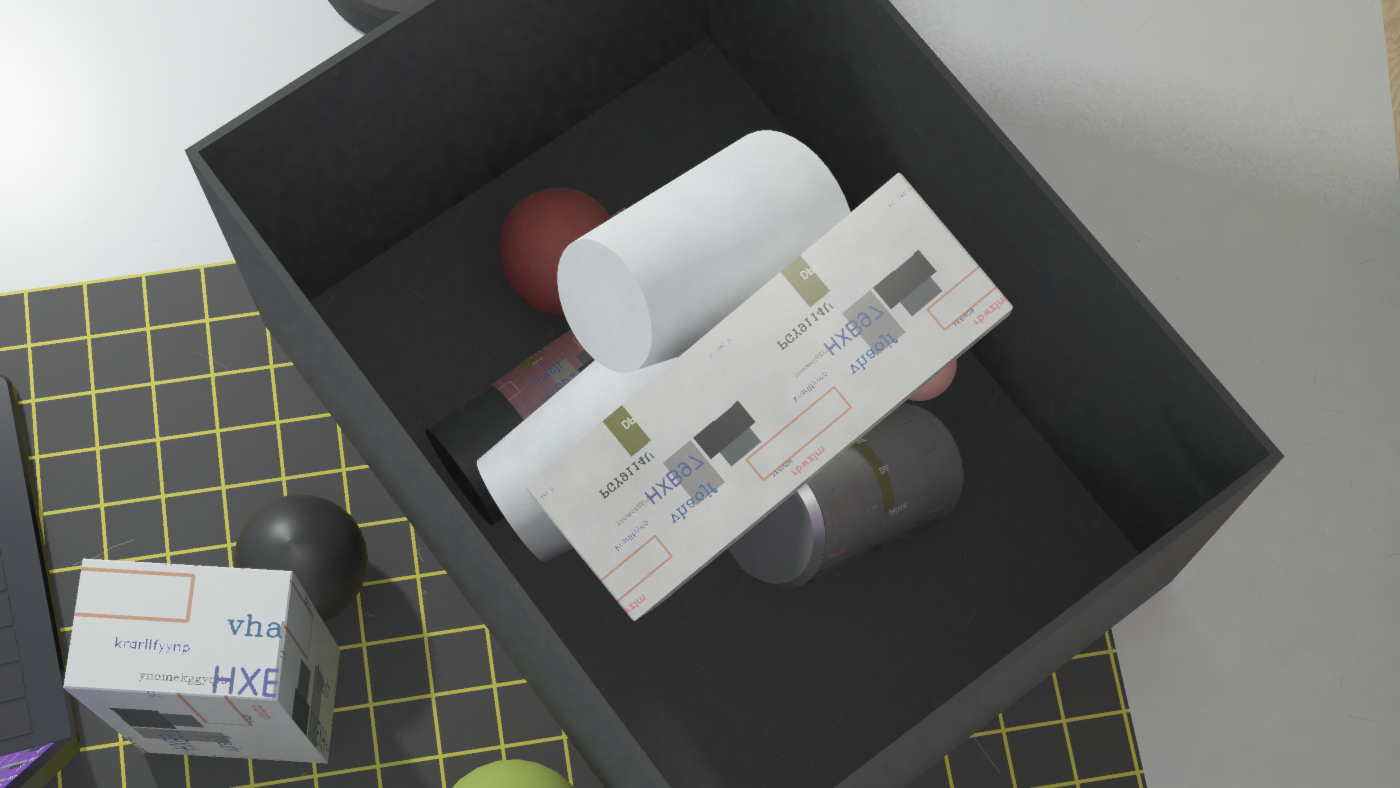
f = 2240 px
Query: Need depth of pixel <1208, 364> from the camera. Answer in a sentence.
Result: The depth at pixel <1208, 364> is 1207mm.
Query: How far into the scene is pixel <657, 123>, counting from the camera? Answer in a sentence.
Result: The camera sees pixel <657, 123> at a depth of 1243mm.
Query: In this picture, how far from the camera is pixel <746, 107>? Answer in a sentence.
Result: Along the camera's viewing axis, pixel <746, 107> is 1247mm out.
Query: What's the camera's distance to the can at pixel <859, 502>? Answer in a sentence.
Result: From the lens, the can at pixel <859, 502> is about 1069mm away.
